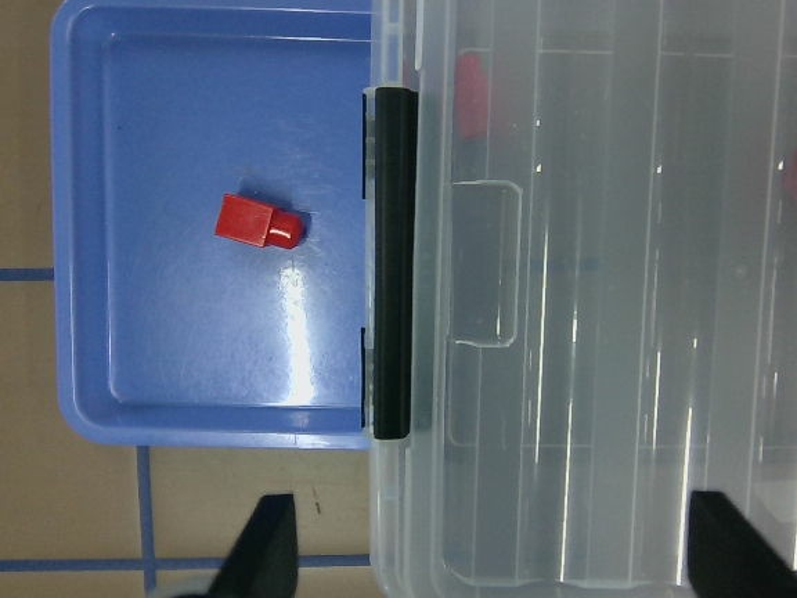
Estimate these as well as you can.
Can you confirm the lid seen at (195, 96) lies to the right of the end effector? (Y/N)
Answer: N.
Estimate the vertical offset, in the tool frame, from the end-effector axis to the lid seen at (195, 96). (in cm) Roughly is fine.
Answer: 15 cm up.
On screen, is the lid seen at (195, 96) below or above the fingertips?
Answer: Above.
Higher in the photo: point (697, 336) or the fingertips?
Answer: Point (697, 336).
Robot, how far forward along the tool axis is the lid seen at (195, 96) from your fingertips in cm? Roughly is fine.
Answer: 34 cm.
